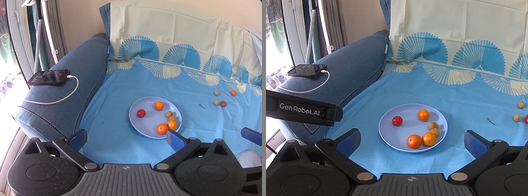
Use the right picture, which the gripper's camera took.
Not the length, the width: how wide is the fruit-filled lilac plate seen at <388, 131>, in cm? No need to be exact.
19 cm.
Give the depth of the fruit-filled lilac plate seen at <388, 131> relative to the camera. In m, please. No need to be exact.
0.44 m.
